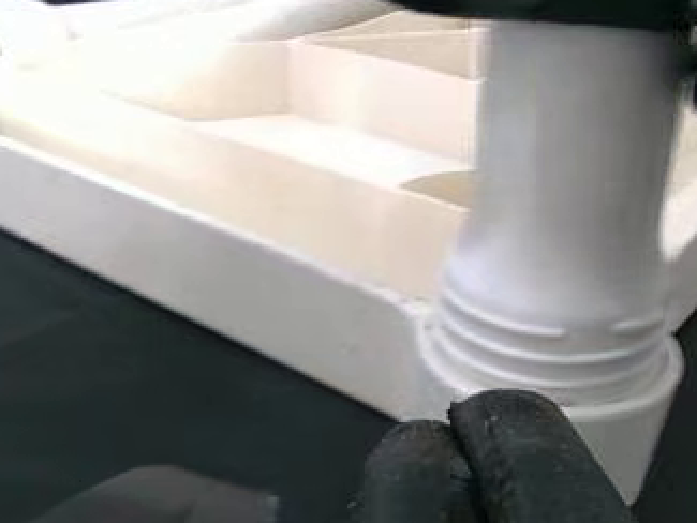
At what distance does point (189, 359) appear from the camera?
220 millimetres

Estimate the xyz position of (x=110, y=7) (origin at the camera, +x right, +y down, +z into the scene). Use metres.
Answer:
(-0.103, -0.110, 0.396)

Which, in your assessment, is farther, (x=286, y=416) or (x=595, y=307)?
(x=286, y=416)

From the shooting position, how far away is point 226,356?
219 mm

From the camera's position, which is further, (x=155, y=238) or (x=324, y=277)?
(x=155, y=238)

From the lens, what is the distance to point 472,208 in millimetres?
159

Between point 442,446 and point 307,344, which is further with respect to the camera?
point 307,344

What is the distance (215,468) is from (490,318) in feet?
0.23

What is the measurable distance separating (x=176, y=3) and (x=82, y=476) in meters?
0.28

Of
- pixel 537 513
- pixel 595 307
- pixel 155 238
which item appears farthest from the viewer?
pixel 155 238

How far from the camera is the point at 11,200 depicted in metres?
0.27

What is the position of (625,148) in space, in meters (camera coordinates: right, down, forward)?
(0.043, -0.017, 0.134)

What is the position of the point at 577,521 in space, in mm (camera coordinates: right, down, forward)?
(18, 21, 66)

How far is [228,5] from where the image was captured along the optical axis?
41.1cm

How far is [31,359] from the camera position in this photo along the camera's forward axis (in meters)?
0.22

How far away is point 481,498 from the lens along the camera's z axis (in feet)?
0.24

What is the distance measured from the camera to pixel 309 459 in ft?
0.61

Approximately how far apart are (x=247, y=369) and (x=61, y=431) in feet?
0.15

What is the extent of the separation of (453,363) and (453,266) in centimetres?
1.8

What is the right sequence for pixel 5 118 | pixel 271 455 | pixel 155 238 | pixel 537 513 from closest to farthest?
pixel 537 513, pixel 271 455, pixel 155 238, pixel 5 118

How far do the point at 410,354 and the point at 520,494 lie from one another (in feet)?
0.35

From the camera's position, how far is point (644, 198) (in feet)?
0.47

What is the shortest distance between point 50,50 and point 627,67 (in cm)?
27.6
